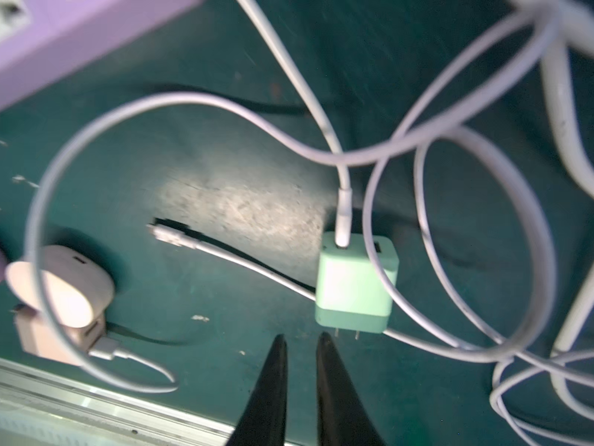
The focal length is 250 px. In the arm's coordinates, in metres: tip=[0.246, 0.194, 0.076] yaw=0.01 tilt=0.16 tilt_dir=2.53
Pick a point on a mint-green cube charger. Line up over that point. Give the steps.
Mint-green cube charger: at (353, 299)
Spot straight below the gripper: (312, 254)
Offset right in the image: about 0.024 m
Offset up in the image: about -0.009 m
Image right, in the arm's axes = (cos(yaw), sin(yaw)) = (cos(0.01), sin(0.01)) = (1.000, 0.010)
Image up, in the arm's axes = (-sin(yaw), cos(yaw)) = (-0.010, 1.000)
Move = offset right * image right + offset up * image up = 0.024 * (1.000, 0.010) + (-0.009) * (-0.010, 1.000) = (0.024, -0.009) m
Goal = tip + move = (0.246, 0.194) + (0.024, -0.009) = (0.270, 0.185) m
Length of the move = sqrt(0.024^2 + (-0.009)^2) = 0.026 m
Already lined up (within 0.02 m)? 0.026 >= 0.02, so no
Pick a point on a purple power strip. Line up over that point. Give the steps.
Purple power strip: at (73, 31)
Spot straight below the gripper: (312, 254)
Offset right in the image: about -0.103 m
Offset up in the image: about 0.107 m
Image right, in the arm's axes = (cos(yaw), sin(yaw)) = (cos(0.01), sin(0.01)) = (1.000, 0.010)
Image up, in the arm's axes = (-sin(yaw), cos(yaw)) = (-0.010, 1.000)
Move = offset right * image right + offset up * image up = -0.103 * (1.000, 0.010) + 0.107 * (-0.010, 1.000) = (-0.104, 0.106) m
Goal = tip + move = (0.246, 0.194) + (-0.104, 0.106) = (0.142, 0.300) m
Length of the move = sqrt((-0.104)^2 + 0.106^2) = 0.148 m
Already lined up (within 0.02 m)? 0.148 >= 0.02, so no
